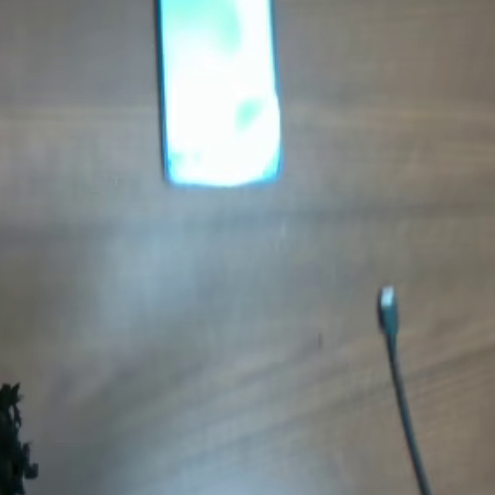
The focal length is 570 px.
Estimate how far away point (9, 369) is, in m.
0.321
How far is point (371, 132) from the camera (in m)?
0.405
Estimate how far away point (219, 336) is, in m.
0.361
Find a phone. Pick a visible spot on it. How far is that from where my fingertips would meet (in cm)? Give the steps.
Where the fingertips would meet: pixel (286, 431), depth ≈ 9.5 cm
Phone: pixel (223, 130), depth ≈ 36.0 cm
Ahead = object depth - fingertip depth = 36.0 - 9.5 = 26.5 cm
Right of the fingertips ≈ -4.3 cm
Down from the fingertips ≈ -9.7 cm
Total distance = √(ahead² + right² + down²) = √(26.5² + (-4.3)² + (-9.7)²) = 28.5 cm
